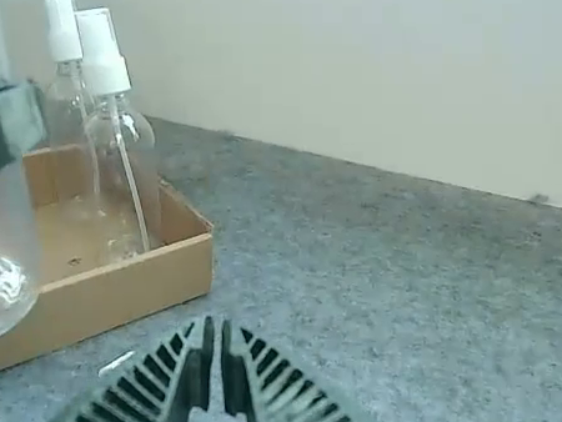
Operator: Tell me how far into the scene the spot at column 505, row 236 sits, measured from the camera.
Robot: around 39.3cm
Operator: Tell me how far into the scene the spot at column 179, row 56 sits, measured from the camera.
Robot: around 50.5cm
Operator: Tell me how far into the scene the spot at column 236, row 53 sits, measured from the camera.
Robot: around 48.1cm
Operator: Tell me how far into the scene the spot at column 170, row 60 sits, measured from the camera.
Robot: around 51.1cm
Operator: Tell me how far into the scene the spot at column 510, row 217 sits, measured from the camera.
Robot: around 41.2cm
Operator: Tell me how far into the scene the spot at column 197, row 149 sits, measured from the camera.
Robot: around 48.6cm
